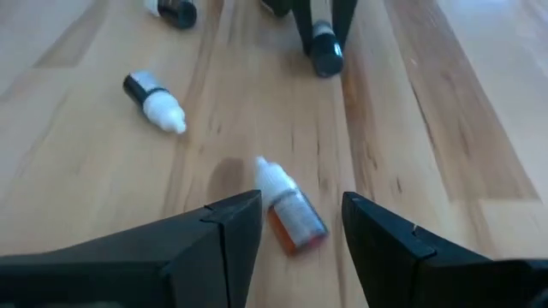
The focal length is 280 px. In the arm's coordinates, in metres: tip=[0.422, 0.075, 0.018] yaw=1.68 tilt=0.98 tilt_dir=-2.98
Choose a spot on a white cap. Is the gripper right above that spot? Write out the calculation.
White cap: at (273, 181)
Where the gripper would land: (305, 211)
Error right in the image: about -0.013 m
Error up in the image: about 0.016 m
Image right, in the arm's axes = (cos(yaw), sin(yaw)) = (cos(1.68), sin(1.68)) = (-0.109, 0.994)
Image up, in the arm's axes = (-sin(yaw), cos(yaw)) = (-0.994, -0.109)
Move = error right * image right + error up * image up = -0.013 * (-0.109, 0.994) + 0.016 * (-0.994, -0.109) = (-0.014, -0.015) m
Goal = tip + move = (0.422, 0.075) + (-0.014, -0.015) = (0.408, 0.060) m
Distance to move = sqrt((-0.014)^2 + (-0.015)^2) = 0.021 m
Lined up (within 0.02 m)? 0.021 >= 0.02, so no
